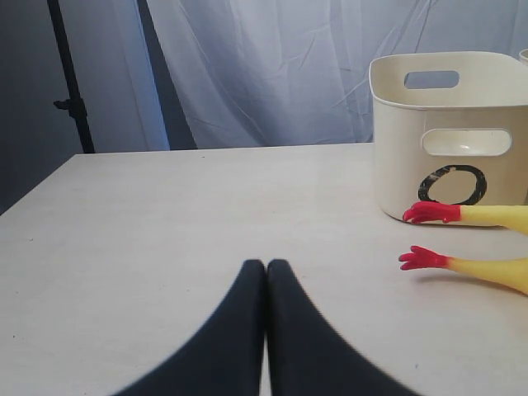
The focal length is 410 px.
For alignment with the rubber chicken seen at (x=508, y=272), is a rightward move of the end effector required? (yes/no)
Yes
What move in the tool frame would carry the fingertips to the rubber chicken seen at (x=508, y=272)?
20.8 cm right / 12.6 cm down / 19.9 cm forward
